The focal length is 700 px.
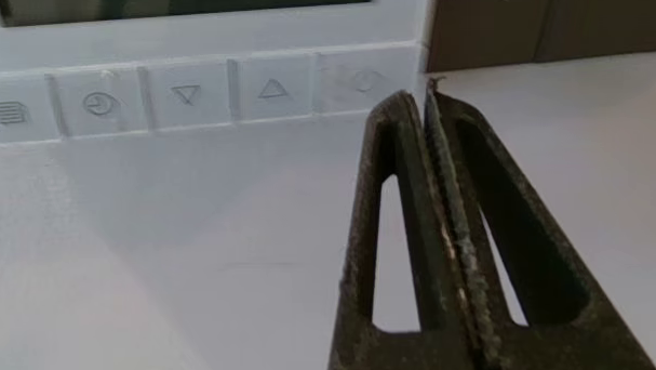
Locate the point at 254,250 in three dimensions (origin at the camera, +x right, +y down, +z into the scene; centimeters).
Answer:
(-2.0, 1.7, 18.8)

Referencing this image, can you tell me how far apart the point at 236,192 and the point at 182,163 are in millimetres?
16

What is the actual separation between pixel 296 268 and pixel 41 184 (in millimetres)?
71

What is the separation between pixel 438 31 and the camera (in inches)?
5.67

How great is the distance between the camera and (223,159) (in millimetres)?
166

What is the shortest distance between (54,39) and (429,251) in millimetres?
76

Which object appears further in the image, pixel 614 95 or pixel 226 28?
pixel 614 95

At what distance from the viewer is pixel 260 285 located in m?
0.20

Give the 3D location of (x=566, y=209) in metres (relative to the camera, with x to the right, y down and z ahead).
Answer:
(0.070, 0.007, 0.205)

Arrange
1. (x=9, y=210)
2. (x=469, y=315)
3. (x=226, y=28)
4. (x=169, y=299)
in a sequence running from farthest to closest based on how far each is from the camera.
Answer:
(x=169, y=299), (x=9, y=210), (x=226, y=28), (x=469, y=315)

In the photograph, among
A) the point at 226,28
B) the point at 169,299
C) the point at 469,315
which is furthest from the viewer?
the point at 169,299

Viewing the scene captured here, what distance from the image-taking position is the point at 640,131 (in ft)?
0.62

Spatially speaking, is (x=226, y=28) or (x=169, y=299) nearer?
(x=226, y=28)

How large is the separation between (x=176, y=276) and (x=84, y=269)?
0.02 metres

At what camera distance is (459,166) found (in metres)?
0.11

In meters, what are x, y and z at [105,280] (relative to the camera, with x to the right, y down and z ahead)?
(-0.059, 0.025, 0.186)

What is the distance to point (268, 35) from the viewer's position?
0.13 m

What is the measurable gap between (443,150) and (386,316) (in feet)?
0.35

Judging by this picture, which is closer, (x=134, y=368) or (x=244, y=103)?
(x=244, y=103)

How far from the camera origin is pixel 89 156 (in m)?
0.16

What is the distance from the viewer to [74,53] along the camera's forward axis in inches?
4.89

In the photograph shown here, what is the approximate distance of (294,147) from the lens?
168mm

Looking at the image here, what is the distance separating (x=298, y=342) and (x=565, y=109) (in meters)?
0.10
